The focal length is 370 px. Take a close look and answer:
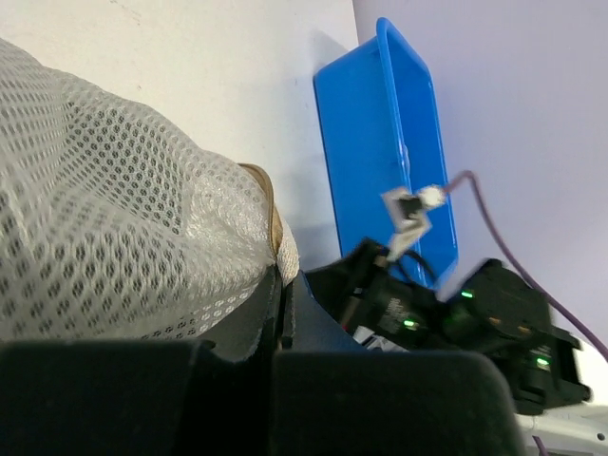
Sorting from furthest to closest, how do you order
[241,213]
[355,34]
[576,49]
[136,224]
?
[355,34], [576,49], [241,213], [136,224]

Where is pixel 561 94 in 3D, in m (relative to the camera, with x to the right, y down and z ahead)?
(0.453, -0.238, 0.642)

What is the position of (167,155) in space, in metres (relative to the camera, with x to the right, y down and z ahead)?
(-0.059, -0.033, 0.163)

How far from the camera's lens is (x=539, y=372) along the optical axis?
0.309 metres

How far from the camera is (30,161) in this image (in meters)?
0.115

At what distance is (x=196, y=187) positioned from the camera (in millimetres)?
161

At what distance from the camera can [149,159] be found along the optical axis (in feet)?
0.514

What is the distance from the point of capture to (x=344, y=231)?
1.850ft

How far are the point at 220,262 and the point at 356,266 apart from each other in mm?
209

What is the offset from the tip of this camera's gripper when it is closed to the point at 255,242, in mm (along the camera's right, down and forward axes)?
(-14, -13, 6)

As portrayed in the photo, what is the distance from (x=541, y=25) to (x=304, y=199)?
0.550 metres

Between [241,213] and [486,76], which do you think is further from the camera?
[486,76]

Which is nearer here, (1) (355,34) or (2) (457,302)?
(2) (457,302)

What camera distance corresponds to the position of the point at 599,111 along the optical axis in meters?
0.618

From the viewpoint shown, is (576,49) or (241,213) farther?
(576,49)

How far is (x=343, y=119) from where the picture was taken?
21.19 inches

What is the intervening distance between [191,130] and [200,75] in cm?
6.3

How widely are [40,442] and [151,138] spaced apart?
154mm

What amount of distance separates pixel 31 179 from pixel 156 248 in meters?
0.043

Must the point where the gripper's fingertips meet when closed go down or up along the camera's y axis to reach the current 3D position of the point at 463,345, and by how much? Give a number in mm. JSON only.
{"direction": "down", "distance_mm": 73}

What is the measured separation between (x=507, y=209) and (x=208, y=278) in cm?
70.3

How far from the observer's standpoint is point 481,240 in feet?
2.381

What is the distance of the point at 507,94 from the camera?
2.245 ft

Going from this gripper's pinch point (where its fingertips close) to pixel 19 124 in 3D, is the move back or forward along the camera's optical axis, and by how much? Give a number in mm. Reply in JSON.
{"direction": "back", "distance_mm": 35}

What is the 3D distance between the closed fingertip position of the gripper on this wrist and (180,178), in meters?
0.063

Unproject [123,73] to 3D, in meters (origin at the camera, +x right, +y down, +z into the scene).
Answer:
(-0.140, -0.123, 0.289)

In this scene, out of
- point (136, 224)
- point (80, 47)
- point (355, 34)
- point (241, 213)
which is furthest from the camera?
point (355, 34)
